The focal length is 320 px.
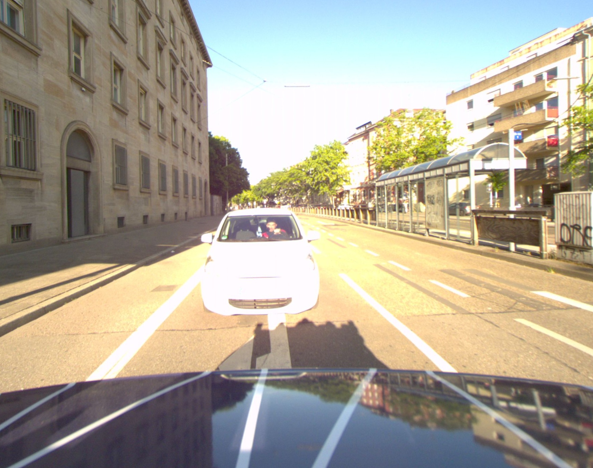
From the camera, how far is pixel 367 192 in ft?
212

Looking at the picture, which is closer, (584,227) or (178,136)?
(584,227)

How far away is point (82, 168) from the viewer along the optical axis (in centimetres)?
1240

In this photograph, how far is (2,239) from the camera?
8223mm

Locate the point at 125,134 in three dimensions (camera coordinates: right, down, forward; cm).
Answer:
(-907, -525, 1570)

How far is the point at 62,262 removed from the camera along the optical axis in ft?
27.6

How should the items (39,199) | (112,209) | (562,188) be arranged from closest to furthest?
(39,199) < (112,209) < (562,188)

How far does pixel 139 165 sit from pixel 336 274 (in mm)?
15156

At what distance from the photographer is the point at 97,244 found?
12143mm

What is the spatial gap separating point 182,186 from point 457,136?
117ft

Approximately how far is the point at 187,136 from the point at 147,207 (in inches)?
487

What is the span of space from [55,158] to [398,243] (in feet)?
42.2

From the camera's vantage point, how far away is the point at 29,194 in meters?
9.14

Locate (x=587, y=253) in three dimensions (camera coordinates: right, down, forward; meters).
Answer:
(5.54, 0.33, 6.84)

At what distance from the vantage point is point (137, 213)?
17.4 meters

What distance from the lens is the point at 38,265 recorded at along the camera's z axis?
8.01 meters

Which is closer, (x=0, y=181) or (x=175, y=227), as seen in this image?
(x=0, y=181)

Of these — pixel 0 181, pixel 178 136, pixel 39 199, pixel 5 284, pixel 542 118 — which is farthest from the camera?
pixel 542 118

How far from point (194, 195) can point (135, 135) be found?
1463 centimetres

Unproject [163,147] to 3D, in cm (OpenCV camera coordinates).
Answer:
(-972, -629, 2192)

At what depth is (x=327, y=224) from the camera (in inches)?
912

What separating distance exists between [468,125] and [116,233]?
4240 cm

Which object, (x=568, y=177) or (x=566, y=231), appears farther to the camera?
(x=568, y=177)
